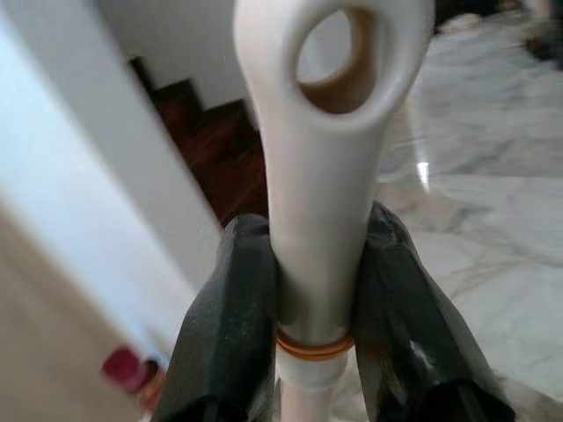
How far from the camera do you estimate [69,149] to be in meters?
0.61

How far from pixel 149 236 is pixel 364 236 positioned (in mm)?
667

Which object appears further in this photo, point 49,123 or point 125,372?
point 125,372

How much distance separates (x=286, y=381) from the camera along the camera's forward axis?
101 millimetres

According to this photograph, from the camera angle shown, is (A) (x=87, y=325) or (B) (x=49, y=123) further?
(A) (x=87, y=325)

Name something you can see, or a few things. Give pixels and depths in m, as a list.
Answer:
- white broom handle [321, 221]: 0.066 m

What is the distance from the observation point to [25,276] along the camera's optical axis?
855mm

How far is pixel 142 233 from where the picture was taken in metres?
0.69

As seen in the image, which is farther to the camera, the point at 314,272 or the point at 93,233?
the point at 93,233

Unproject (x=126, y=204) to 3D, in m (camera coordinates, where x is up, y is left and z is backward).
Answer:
(0.010, 0.279, -0.645)

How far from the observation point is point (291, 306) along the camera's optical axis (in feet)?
0.26

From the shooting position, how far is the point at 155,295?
2.655ft

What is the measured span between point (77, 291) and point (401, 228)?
1037 millimetres

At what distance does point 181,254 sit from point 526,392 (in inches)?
31.28

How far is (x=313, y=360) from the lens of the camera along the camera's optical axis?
0.293ft

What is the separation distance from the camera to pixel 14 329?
32.68 inches

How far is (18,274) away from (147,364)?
1.212ft

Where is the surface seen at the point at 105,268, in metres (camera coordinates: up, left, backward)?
(-0.135, 0.406, -0.824)
